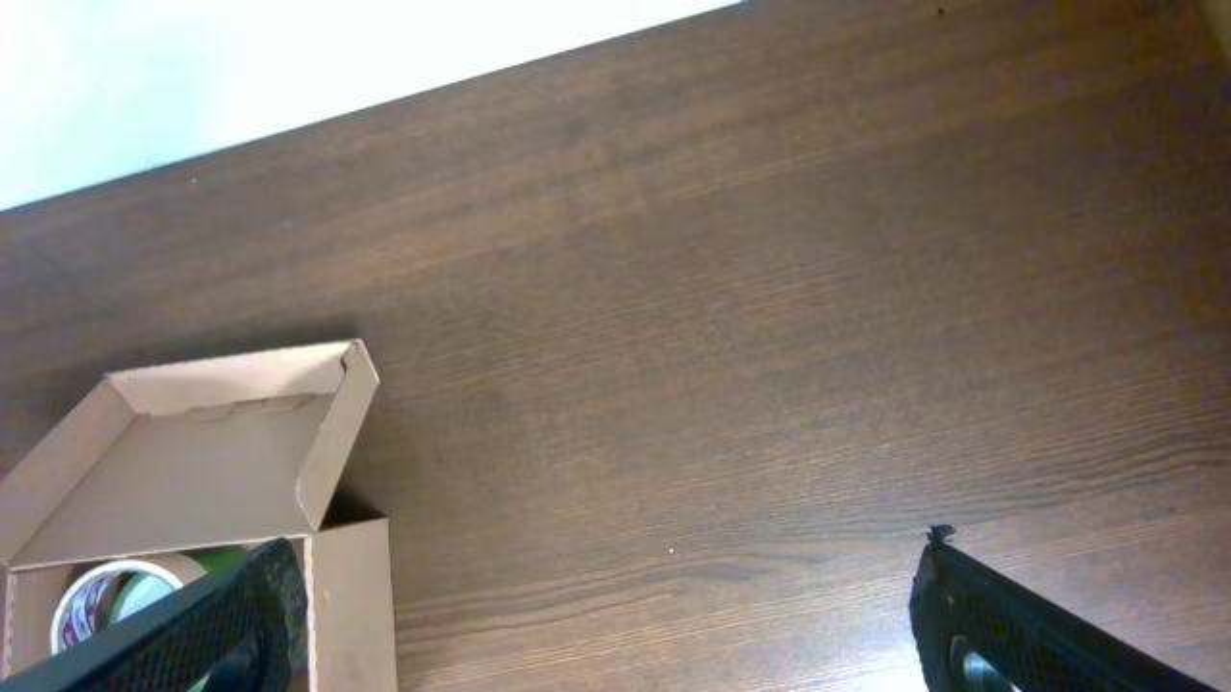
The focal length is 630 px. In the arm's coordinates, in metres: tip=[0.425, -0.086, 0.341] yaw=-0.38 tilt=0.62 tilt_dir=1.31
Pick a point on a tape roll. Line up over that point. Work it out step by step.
Tape roll: pixel (174, 568)
Spot straight below the gripper: (652, 486)
Gap right in the image ≈ -0.296 m
Gap up in the image ≈ -0.051 m
Image right, in the arm's axes = (cos(yaw), sin(yaw)) = (cos(-0.38), sin(-0.38)) = (0.929, -0.371)
Image up, in the arm's axes = (-sin(yaw), cos(yaw)) = (0.371, 0.929)
Move = gap right × image right + gap up × image up = -0.296 × (0.929, -0.371) + (-0.051) × (0.371, 0.929) = (-0.294, 0.062) m
Target = tip + move = (0.425, -0.086) + (-0.294, 0.062) = (0.131, -0.024) m
Length of the move = √((-0.294)² + 0.062²) = 0.300 m
Already lined up (within 0.02 m)? 0.300 ≥ 0.02, so no
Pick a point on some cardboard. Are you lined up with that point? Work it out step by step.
Cardboard: pixel (189, 462)
Spot straight below the gripper: (652, 486)
Gap right in the image ≈ -0.313 m
Gap up in the image ≈ 0.013 m
Image right, in the arm's axes = (cos(yaw), sin(yaw)) = (cos(-0.38), sin(-0.38)) = (0.929, -0.371)
Image up, in the arm's axes = (-sin(yaw), cos(yaw)) = (0.371, 0.929)
Move = gap right × image right + gap up × image up = -0.313 × (0.929, -0.371) + 0.013 × (0.371, 0.929) = (-0.286, 0.128) m
Target = tip + move = (0.425, -0.086) + (-0.286, 0.128) = (0.139, 0.042) m
Length of the move = √((-0.286)² + 0.128²) = 0.313 m
Lined up (within 0.02 m)? 0.313 ≥ 0.02, so no
